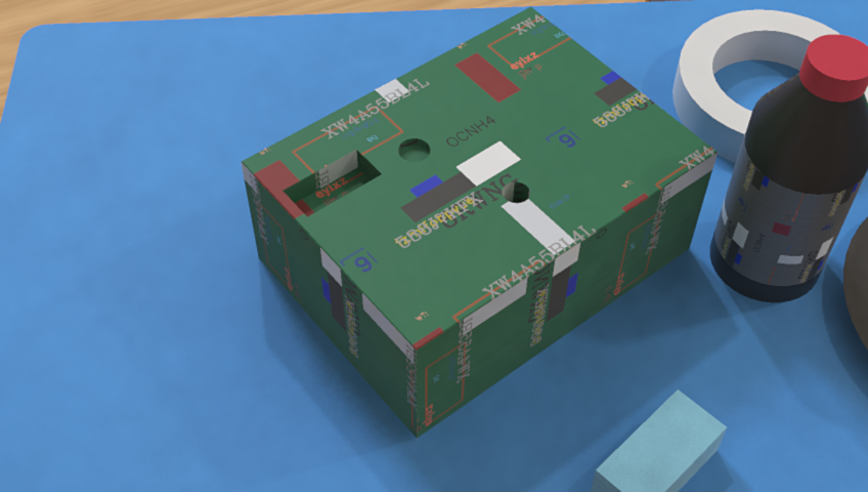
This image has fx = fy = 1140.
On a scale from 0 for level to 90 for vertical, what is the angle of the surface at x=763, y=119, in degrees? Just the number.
60
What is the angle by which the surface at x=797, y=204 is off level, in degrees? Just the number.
90
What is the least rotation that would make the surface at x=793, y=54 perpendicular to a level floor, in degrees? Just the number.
0
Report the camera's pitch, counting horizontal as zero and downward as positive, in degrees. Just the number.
52
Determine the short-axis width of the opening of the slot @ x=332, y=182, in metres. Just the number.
0.021
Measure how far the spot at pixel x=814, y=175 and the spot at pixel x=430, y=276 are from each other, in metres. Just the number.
0.182
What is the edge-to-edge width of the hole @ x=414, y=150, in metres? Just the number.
0.016
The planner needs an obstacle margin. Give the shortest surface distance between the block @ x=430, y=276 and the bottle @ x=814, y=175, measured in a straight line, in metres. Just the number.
0.011
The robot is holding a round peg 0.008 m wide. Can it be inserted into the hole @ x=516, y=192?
Yes
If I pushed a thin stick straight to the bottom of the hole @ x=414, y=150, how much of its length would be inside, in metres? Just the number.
0.005
